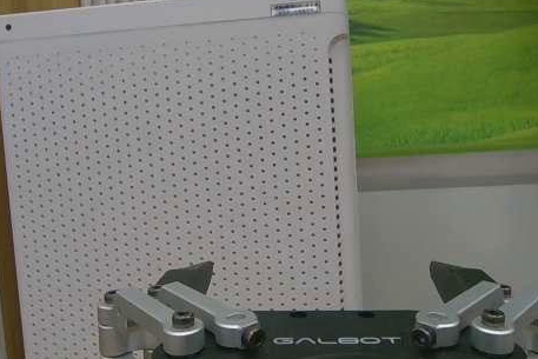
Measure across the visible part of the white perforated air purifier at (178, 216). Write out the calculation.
True size: about 54.2 cm
Edges: (14, 233), (354, 198)
Size in pixels = sqrt((354 - 14)^2 + (233 - 198)^2) = 342 px
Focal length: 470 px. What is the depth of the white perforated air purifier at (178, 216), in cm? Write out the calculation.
Depth = focal length * true size / size in pixels = 470 * 54.2 / 342 = 74.5 cm
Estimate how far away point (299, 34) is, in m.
0.651
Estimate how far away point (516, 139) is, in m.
1.120
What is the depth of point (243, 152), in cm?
67.6
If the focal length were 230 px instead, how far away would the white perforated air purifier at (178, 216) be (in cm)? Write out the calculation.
Depth = focal length * true size / size in pixels = 230 * 54.2 / 342 = 36.5 cm
